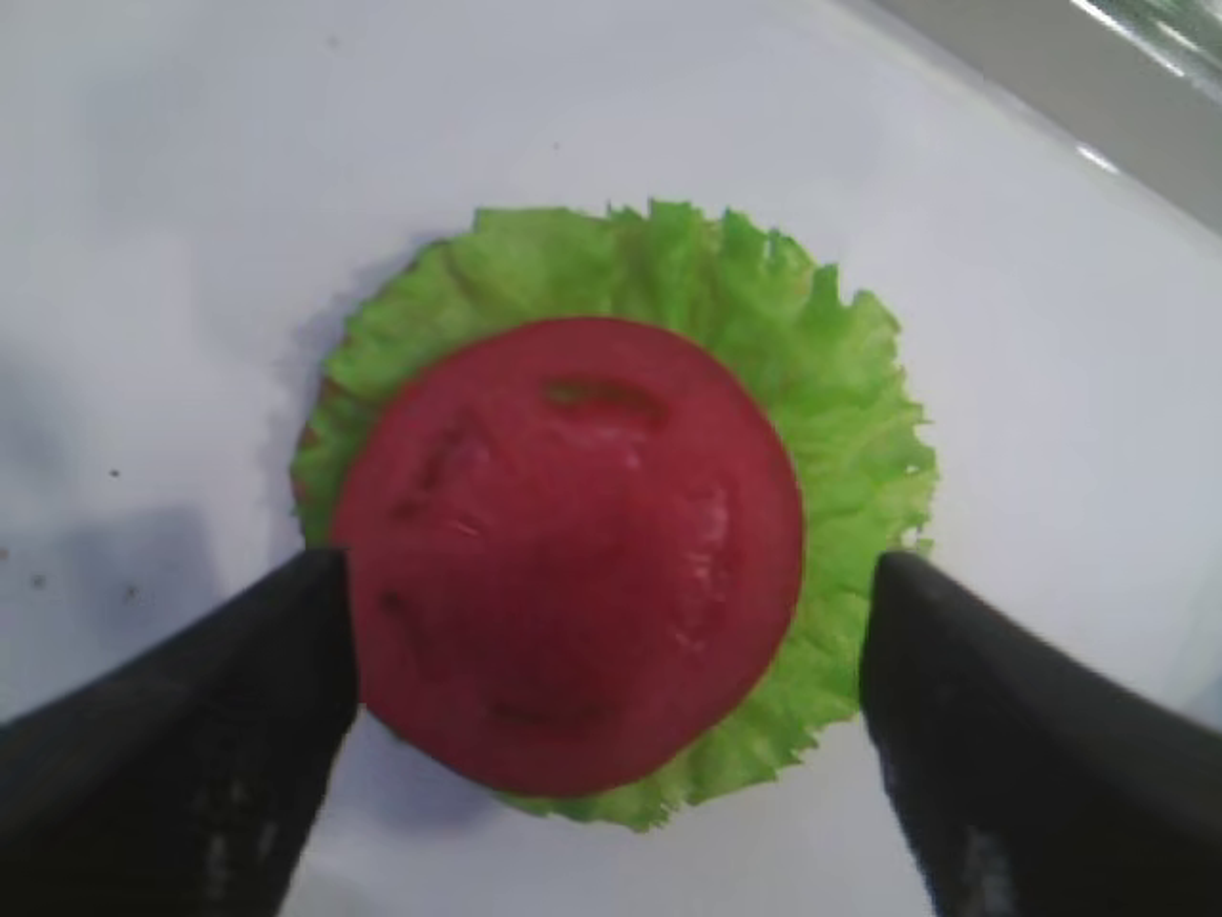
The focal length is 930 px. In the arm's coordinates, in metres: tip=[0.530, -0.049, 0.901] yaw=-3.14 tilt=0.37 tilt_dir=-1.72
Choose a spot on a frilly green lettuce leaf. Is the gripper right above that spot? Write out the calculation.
Frilly green lettuce leaf: at (732, 285)
Spot straight below the gripper: (601, 582)
Error right in the image ≈ 0.024 m
Error up in the image ≈ 0.051 m
Image right, in the arm's axes = (cos(yaw), sin(yaw)) = (cos(-3.14), sin(-3.14)) = (-1.000, -0.002)
Image up, in the arm's axes = (-sin(yaw), cos(yaw)) = (0.002, -1.000)
Move = error right × image right + error up × image up = 0.024 × (-1.000, -0.002) + 0.051 × (0.002, -1.000) = (-0.024, -0.051) m
New position = tip + move = (0.530, -0.049) + (-0.024, -0.051) = (0.506, -0.100) m
Distance to move = √((-0.024)² + (-0.051)²) = 0.056 m
Lined up (within 0.02 m)? 0.056 ≥ 0.02, so no
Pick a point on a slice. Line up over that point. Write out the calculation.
Slice: at (566, 524)
Spot straight below the gripper: (601, 582)
Error right in the image ≈ -0.006 m
Error up in the image ≈ 0.009 m
Image right, in the arm's axes = (cos(yaw), sin(yaw)) = (cos(-3.14), sin(-3.14)) = (-1.000, -0.002)
Image up, in the arm's axes = (-sin(yaw), cos(yaw)) = (0.002, -1.000)
Move = error right × image right + error up × image up = -0.006 × (-1.000, -0.002) + 0.009 × (0.002, -1.000) = (0.006, -0.009) m
New position = tip + move = (0.530, -0.049) + (0.006, -0.009) = (0.536, -0.058) m
Distance to move = √(0.006² + (-0.009)²) = 0.011 m
Lined up before the move (within 0.02 m)? 0.011 < 0.02, so yes
